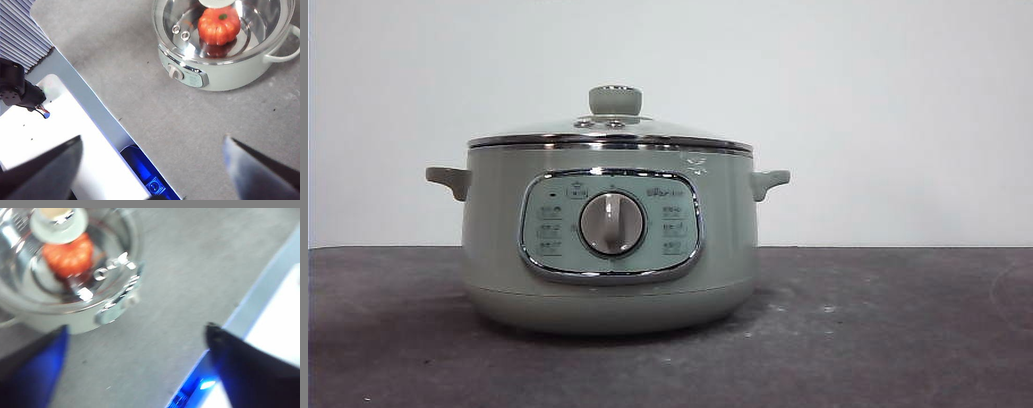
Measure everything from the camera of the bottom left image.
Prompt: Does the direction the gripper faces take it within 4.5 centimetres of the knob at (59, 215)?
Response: No

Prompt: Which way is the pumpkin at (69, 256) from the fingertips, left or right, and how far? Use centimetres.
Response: Left: 11.1 centimetres

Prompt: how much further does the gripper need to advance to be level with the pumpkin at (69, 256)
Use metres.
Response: 0.262 metres

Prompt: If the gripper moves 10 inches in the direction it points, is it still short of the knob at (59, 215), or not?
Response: No

